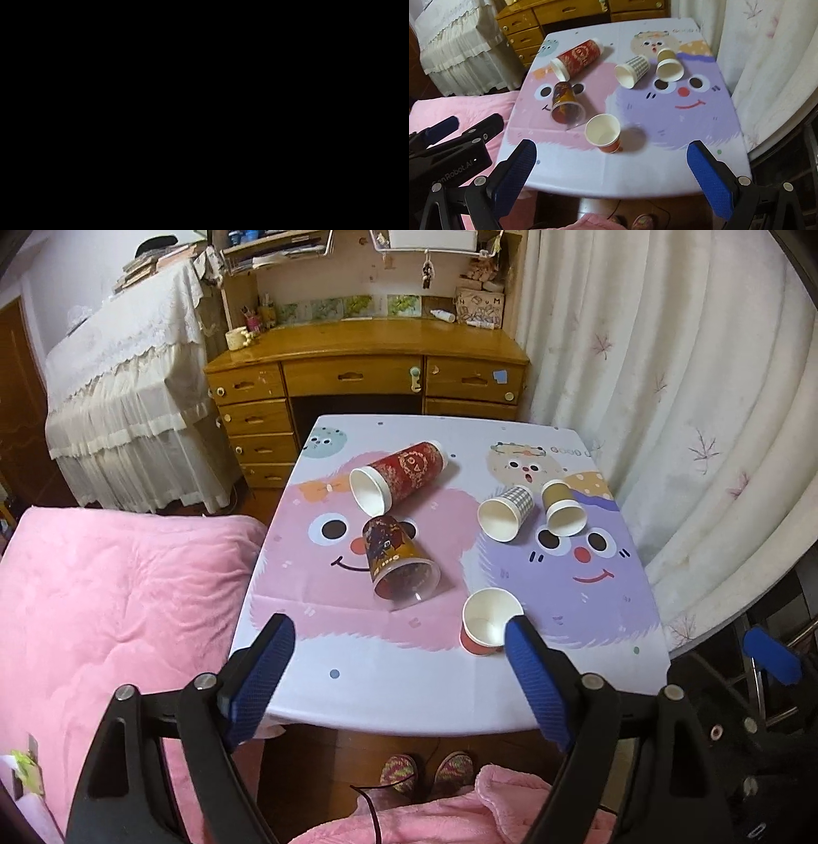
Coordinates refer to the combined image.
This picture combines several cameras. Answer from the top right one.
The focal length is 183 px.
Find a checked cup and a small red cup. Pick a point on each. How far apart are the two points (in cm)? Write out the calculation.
Checked cup: at (632, 71), depth ~ 49.4 cm
Small red cup: at (604, 133), depth ~ 41.5 cm
Difference in the image plane ~ 17.0 cm
Depth difference = 49.4 - 41.5 = 7.9 cm
Total distance = sqrt(difference in the image plane**2 + depth difference**2) = sqrt(17.0**2 + 7.9**2) = 18.7 cm
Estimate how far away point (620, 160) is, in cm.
40.9
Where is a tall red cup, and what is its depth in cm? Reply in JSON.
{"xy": [578, 61], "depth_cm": 57.4}
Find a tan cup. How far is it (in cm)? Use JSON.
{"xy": [668, 66], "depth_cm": 50.4}
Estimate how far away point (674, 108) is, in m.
0.469
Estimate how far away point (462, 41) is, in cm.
121.1
